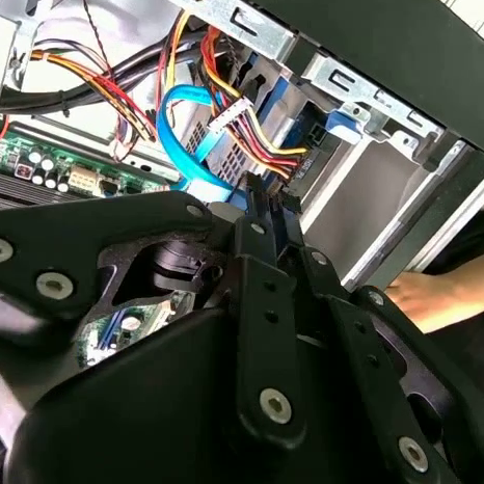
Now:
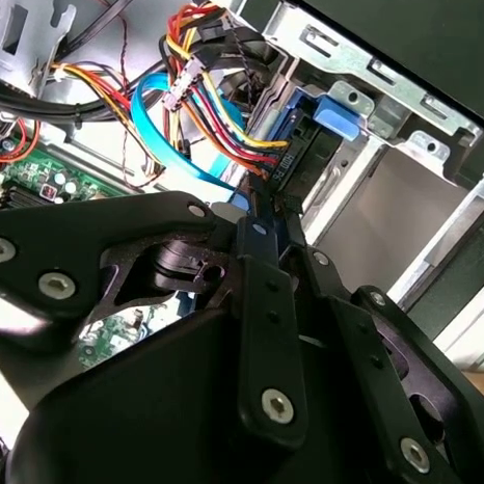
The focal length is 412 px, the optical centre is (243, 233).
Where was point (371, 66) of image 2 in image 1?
[376, 95]
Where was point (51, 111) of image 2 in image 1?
[39, 104]
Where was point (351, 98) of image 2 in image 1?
[355, 112]
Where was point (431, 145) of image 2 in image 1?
[406, 140]
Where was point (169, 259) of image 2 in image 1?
moved
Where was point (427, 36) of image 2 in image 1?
[417, 75]
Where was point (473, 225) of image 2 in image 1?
[432, 194]
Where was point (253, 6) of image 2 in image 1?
[295, 57]
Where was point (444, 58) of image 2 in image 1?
[427, 89]
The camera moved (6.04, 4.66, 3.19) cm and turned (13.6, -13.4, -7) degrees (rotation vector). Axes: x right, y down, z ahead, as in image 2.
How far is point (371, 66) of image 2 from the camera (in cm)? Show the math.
In image 1: (376, 95)
Lens distortion: small
Without the rotation = (376, 95) rotated by (-13.6, 13.4, 7) degrees = (495, 212)
Shift in y = 212 - 66 = 146 px
Pixels from centre = 212 - 233 = -21 px
Depth = (focal length · move down - pixels from centre · move ahead) / shift = (412 · 4.66 - (-21) · 3.19) / 146 = (1919.92 - (-66.99)) / 146 = 1986.91 / 146 = 13.6 cm
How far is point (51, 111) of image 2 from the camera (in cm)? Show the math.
In image 1: (39, 104)
Lens distortion: small
Without the rotation = (39, 104) rotated by (-13.6, 13.4, 7) degrees = (164, 196)
Shift in x = 164 - 51 = 113 px
Pixels from centre = 164 - 243 = -79 px
Depth = (focal length · move right - pixels from centre · move ahead) / shift = (412 · 6.04 - (-79) · 3.19) / 113 = (2488.48 - (-252.01)) / 113 = 2740.49 / 113 = 24.3 cm
